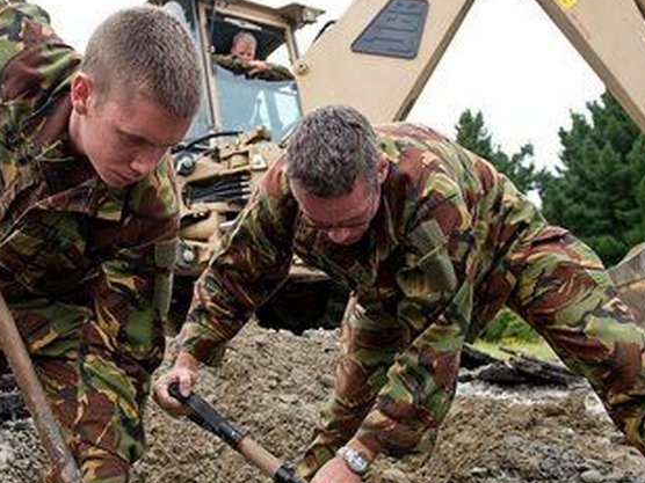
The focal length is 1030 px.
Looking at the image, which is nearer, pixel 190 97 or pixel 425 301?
pixel 190 97

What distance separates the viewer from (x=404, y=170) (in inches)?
122

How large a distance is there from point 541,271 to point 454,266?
628 mm

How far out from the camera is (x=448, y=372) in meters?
3.08

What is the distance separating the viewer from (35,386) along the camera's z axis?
9.03 feet

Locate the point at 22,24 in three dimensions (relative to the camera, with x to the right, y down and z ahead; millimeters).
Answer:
(-872, -631, 2981)

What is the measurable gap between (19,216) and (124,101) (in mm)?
691

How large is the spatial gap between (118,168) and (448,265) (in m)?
1.02

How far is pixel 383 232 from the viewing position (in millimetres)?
3173

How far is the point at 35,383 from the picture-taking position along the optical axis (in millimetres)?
2758

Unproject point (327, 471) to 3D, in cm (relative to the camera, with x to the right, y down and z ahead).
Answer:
(2, 67, 302)

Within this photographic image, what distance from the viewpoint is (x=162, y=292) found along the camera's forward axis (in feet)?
9.72

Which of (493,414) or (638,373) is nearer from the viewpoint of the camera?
(638,373)

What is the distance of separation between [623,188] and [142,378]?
24.5 m

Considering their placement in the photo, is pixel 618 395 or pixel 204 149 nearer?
pixel 618 395

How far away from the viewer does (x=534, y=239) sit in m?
3.66

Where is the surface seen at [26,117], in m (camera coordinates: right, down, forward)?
(-0.83, -0.35, 2.87)

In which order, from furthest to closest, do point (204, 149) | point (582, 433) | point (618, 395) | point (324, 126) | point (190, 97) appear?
point (204, 149) → point (582, 433) → point (618, 395) → point (324, 126) → point (190, 97)

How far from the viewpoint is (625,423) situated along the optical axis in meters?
3.55

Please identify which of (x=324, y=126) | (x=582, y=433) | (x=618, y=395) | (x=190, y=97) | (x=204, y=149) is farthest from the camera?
(x=204, y=149)

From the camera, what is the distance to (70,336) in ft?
10.5

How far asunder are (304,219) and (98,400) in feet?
2.96

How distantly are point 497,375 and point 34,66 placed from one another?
17.9ft
